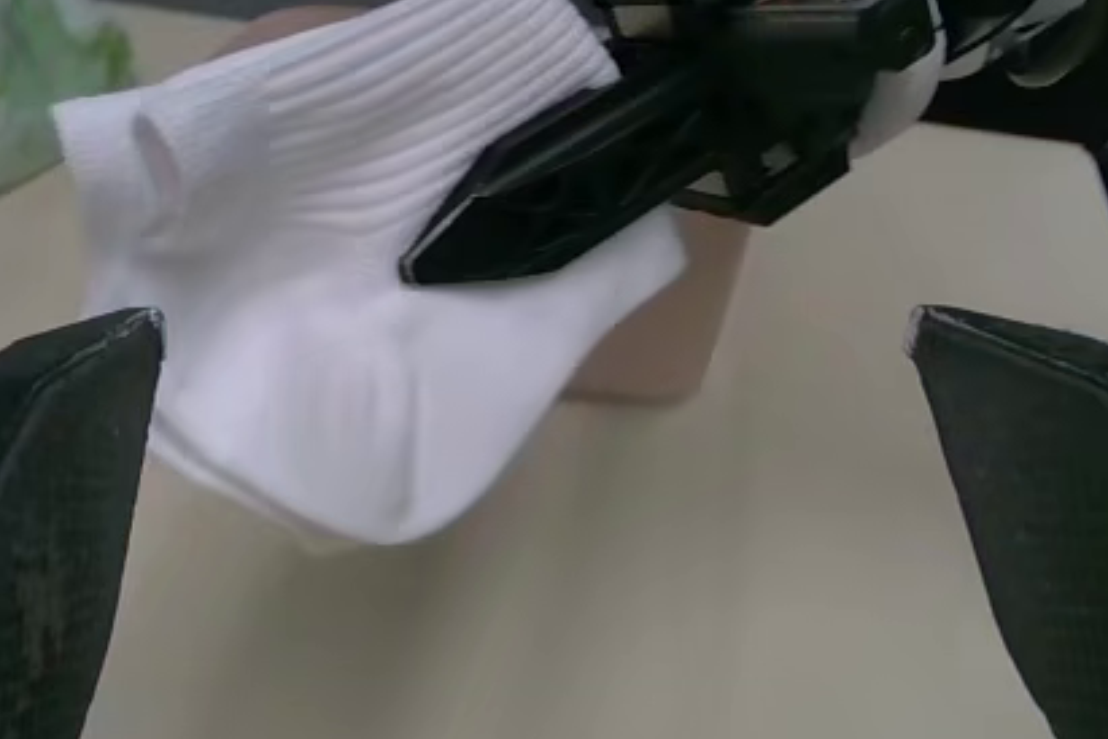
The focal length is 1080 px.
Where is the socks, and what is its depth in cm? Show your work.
Location: (332, 295)
Opposite edges: (293, 35), (469, 502)
Apparent size = √((469 - 293)² + (502 - 35)²) = 499 px
Real size ≈ 8.7 cm
Distance from the camera = focal length × real size / apparent size = 1080 × 8.7 / 499 = 18.8 cm
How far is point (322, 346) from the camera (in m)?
0.192
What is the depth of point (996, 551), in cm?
8.7
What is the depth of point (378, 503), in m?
0.183
